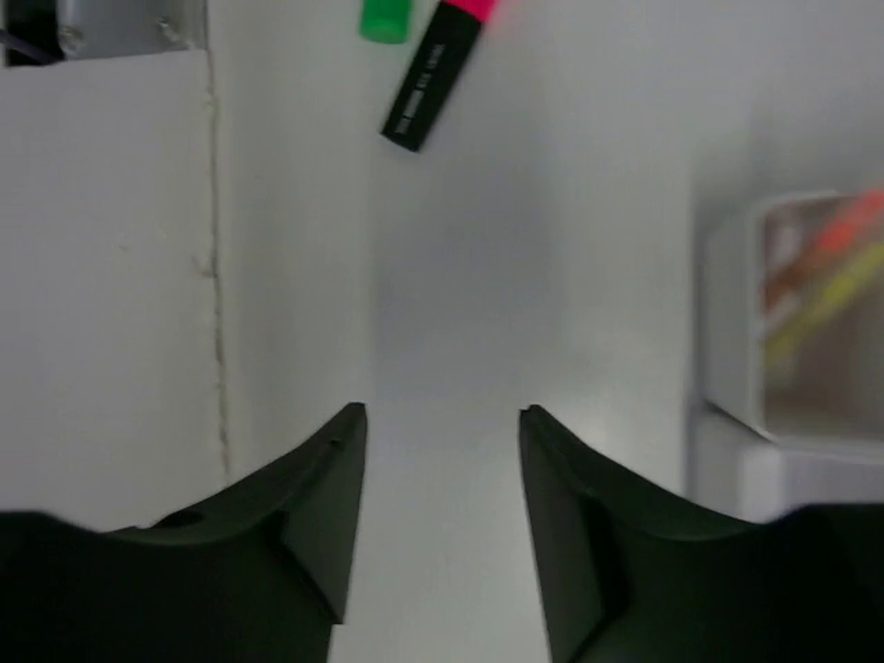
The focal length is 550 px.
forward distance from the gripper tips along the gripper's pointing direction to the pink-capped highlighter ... 8 inches
